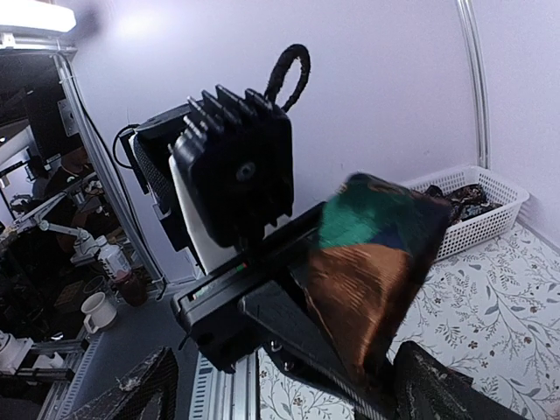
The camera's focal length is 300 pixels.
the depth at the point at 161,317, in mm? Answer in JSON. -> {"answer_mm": 712}
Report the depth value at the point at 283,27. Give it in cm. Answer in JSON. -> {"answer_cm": 59.6}
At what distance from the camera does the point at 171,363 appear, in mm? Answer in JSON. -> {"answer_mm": 90}
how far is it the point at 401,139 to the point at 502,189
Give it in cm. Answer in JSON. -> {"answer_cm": 30.9}
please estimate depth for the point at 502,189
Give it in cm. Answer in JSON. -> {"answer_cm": 63.0}
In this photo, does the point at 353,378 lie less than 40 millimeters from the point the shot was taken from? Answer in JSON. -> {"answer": false}
